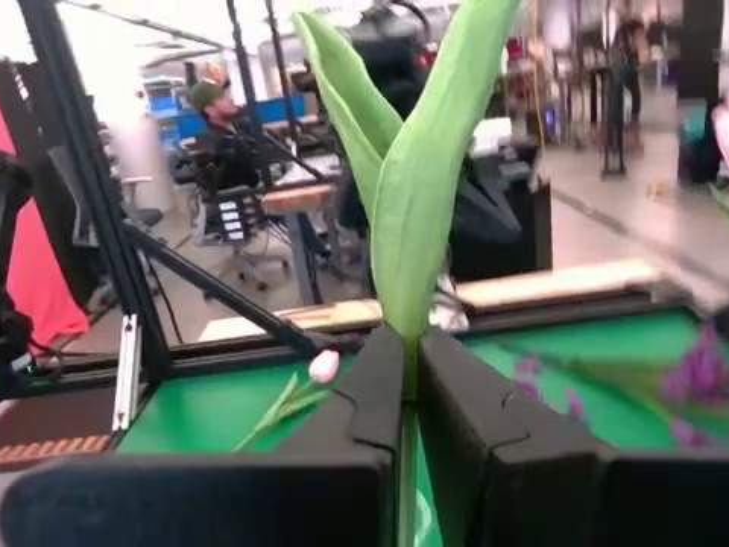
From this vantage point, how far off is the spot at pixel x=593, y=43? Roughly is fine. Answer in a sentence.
The spot at pixel x=593, y=43 lies at roughly 467 cm from the camera.
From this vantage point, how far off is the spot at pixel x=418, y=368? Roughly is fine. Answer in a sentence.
The spot at pixel x=418, y=368 lies at roughly 10 cm from the camera.
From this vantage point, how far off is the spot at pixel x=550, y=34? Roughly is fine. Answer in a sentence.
The spot at pixel x=550, y=34 lies at roughly 481 cm from the camera.
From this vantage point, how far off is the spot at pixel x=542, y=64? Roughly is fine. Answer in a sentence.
The spot at pixel x=542, y=64 lies at roughly 494 cm from the camera.
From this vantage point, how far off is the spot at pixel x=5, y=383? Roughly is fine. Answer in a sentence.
The spot at pixel x=5, y=383 lies at roughly 70 cm from the camera.
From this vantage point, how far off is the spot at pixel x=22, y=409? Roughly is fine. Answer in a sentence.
The spot at pixel x=22, y=409 lies at roughly 68 cm from the camera.
